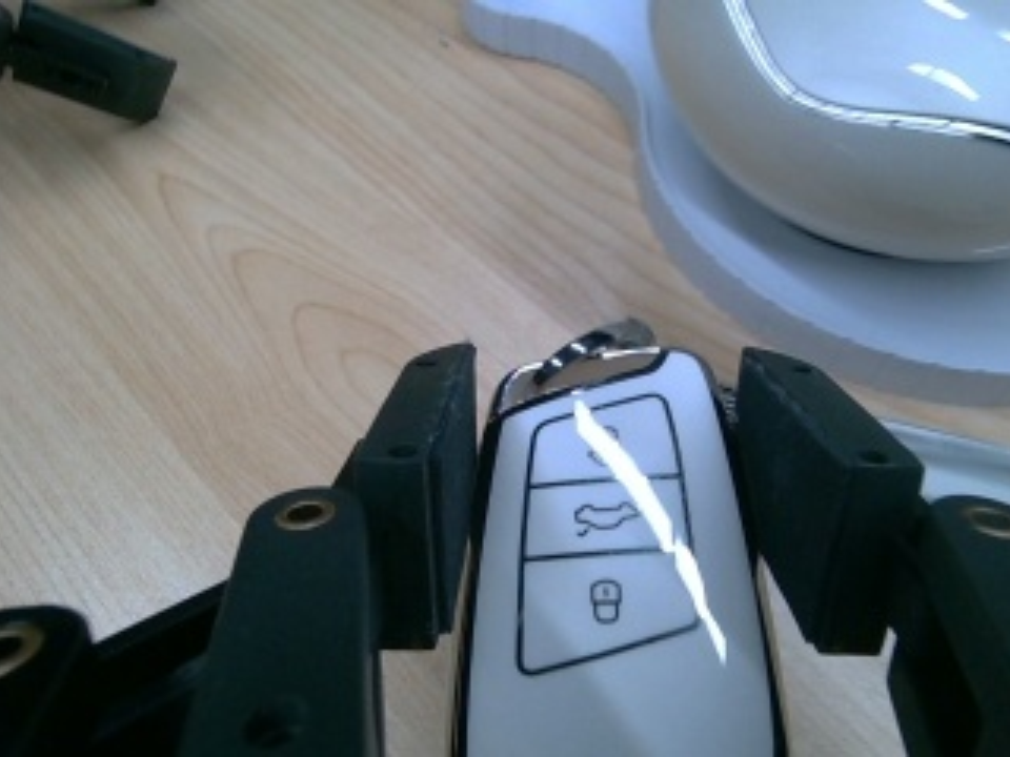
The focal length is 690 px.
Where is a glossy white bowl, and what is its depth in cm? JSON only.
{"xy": [964, 130], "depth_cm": 11.6}
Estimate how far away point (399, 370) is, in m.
0.178
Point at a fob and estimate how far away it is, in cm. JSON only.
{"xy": [613, 667], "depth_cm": 7.9}
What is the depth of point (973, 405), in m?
0.168
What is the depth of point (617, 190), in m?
0.209
